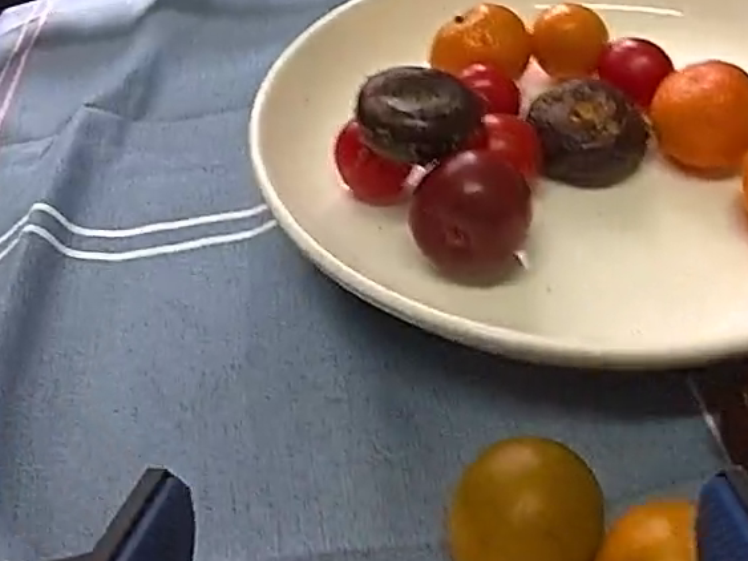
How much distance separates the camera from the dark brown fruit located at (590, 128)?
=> 0.286 m
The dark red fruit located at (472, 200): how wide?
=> 0.037 m
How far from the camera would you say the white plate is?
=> 0.266 m
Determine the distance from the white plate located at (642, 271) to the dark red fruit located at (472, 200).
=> 0.065 m
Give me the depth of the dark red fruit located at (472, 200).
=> 0.245 m
